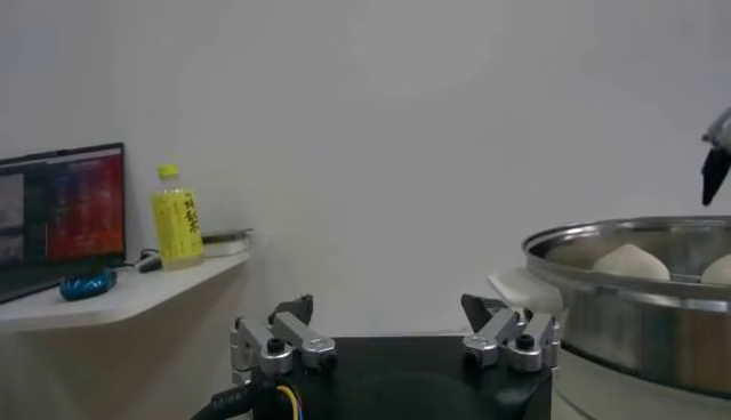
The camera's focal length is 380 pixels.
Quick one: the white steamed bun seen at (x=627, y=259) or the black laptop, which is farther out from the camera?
The black laptop
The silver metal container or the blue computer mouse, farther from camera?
The blue computer mouse
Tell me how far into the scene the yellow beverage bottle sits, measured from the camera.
0.585m
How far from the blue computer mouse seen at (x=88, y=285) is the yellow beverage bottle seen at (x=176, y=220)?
0.147m
